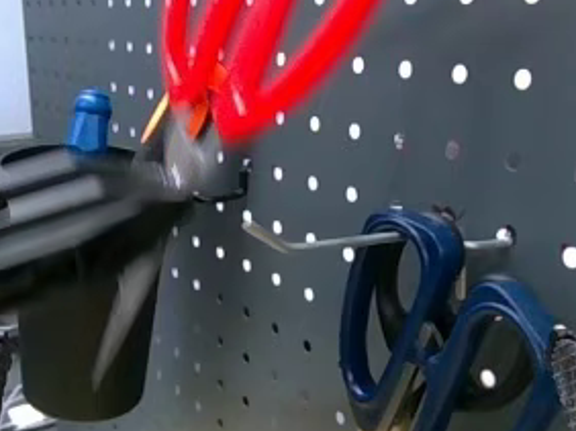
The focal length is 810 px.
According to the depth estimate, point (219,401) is 40.9 cm from the camera.
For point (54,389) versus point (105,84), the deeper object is point (105,84).
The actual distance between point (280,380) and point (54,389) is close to 10.0 cm.
